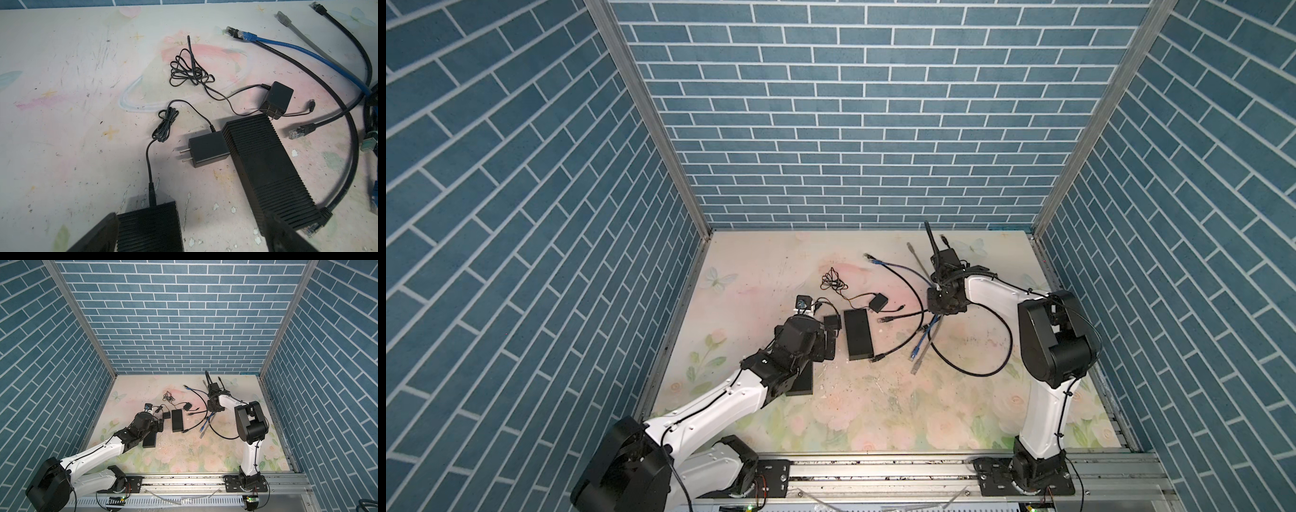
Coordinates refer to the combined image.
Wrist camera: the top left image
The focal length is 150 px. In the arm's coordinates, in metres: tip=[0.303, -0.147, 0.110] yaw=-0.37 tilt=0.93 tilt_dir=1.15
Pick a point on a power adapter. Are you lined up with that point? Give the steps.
Power adapter: pixel (208, 148)
Spot straight below the gripper: (182, 215)
Offset right in the picture ≈ 0.033 m
Offset up in the picture ≈ 0.074 m
Picture right, in the arm's axes = (cos(yaw), sin(yaw)) = (cos(-0.37), sin(-0.37)) = (0.932, -0.362)
Picture up, in the arm's axes = (-sin(yaw), cos(yaw)) = (0.362, 0.932)
Move = offset right × picture right + offset up × picture up = 0.033 × (0.932, -0.362) + 0.074 × (0.362, 0.932) = (0.058, 0.057) m
New position = tip + move = (0.303, -0.147) + (0.058, 0.057) = (0.361, -0.090) m
Length of the move = √(0.058² + 0.057²) = 0.081 m
Lined up (within 0.02 m)? 0.081 ≥ 0.02, so no
